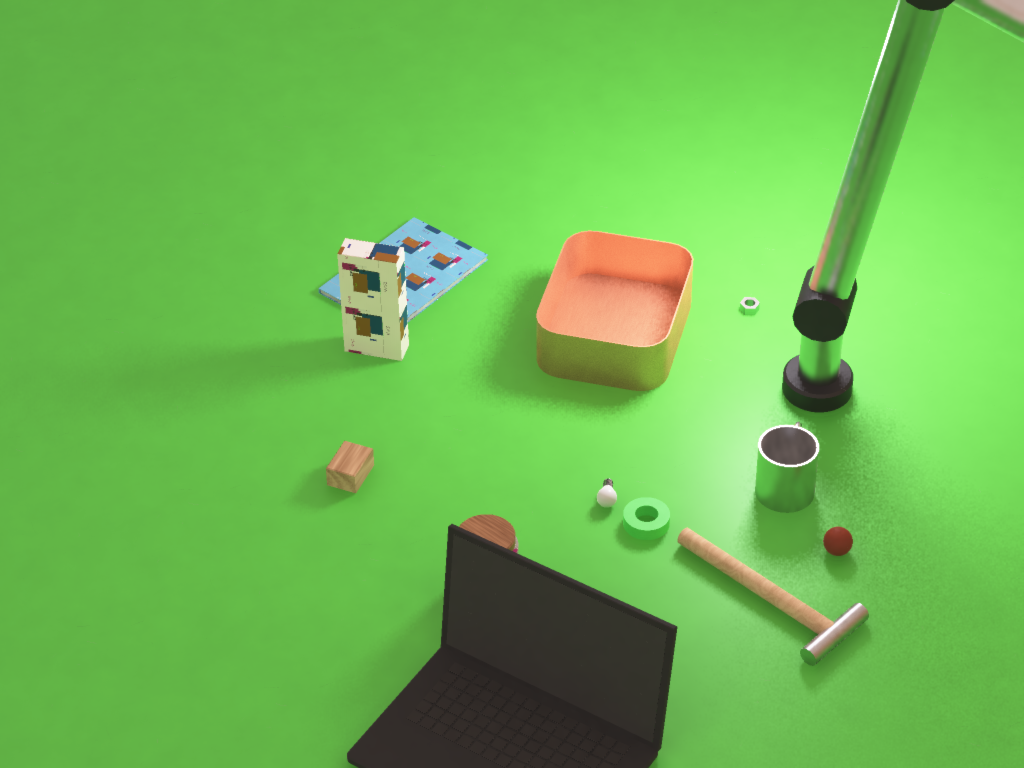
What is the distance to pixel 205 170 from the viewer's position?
160.24 inches

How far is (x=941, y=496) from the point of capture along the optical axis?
350.0 centimetres

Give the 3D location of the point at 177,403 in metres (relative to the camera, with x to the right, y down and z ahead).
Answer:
(-0.484, 0.028, 3.660)

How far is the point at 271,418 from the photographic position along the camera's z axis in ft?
11.921

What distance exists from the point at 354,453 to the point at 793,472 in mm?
609

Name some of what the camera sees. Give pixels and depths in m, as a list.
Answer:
- nut [749,306]: 3.784 m

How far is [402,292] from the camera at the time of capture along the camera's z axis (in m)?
3.658

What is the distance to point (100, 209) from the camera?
157.40 inches

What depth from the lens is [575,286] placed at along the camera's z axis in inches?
151.17

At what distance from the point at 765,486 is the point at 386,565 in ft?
1.737

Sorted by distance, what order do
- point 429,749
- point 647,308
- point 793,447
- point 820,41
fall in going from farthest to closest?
1. point 820,41
2. point 647,308
3. point 793,447
4. point 429,749

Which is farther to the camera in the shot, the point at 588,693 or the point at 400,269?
the point at 400,269

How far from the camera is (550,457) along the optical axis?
3567mm

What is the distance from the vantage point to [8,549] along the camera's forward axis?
3445 millimetres

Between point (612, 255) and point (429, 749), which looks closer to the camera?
point (429, 749)

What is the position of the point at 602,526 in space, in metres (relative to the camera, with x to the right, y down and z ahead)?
(0.124, 0.195, 3.465)

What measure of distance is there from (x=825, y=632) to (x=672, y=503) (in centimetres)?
32.4

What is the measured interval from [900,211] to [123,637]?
1.427 m
